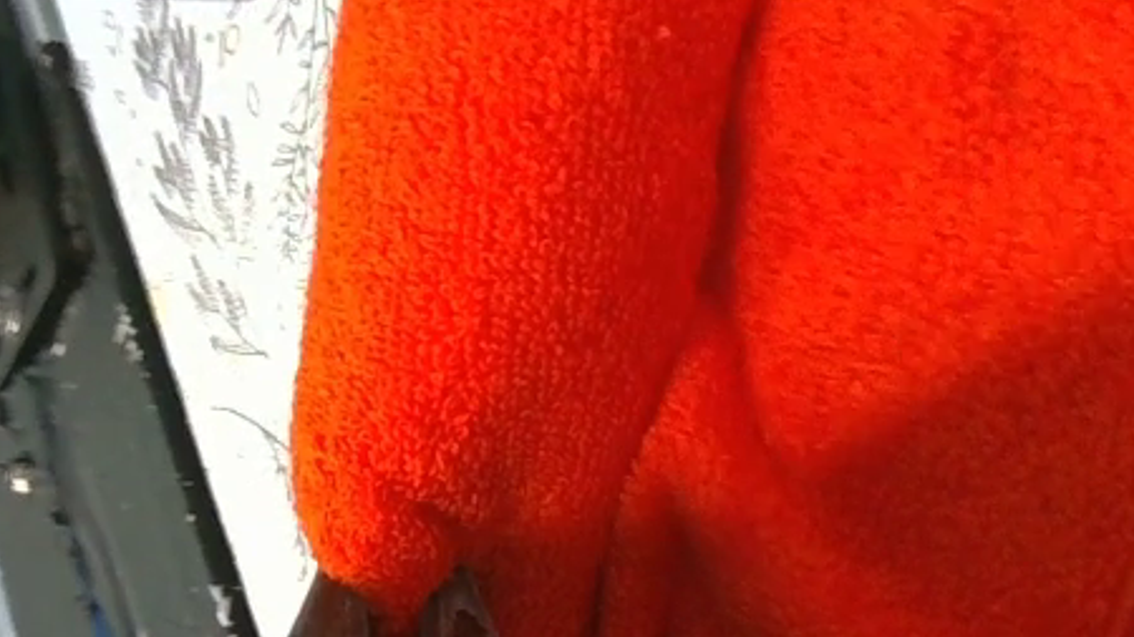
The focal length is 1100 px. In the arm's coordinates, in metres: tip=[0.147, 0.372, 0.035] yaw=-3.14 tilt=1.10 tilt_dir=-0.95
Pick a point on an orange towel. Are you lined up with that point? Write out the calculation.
Orange towel: pixel (883, 341)
Where the gripper would land if it went straight down: (488, 566)
Gap right in the image: about 0.057 m
Gap up in the image: about 0.031 m
Image right, in the arm's axes = (cos(yaw), sin(yaw)) = (cos(-3.14), sin(-3.14)) = (-1.000, -0.002)
Image up, in the arm's axes = (-sin(yaw), cos(yaw)) = (0.002, -1.000)
Move = gap right * image right + gap up * image up = 0.057 * (-1.000, -0.002) + 0.031 * (0.002, -1.000) = (-0.057, -0.031) m
Target = tip + move = (0.147, 0.372) + (-0.057, -0.031) = (0.090, 0.341) m
Length of the move = sqrt((-0.057)^2 + (-0.031)^2) = 0.065 m
Lined up (within 0.02 m)? 0.065 >= 0.02, so no
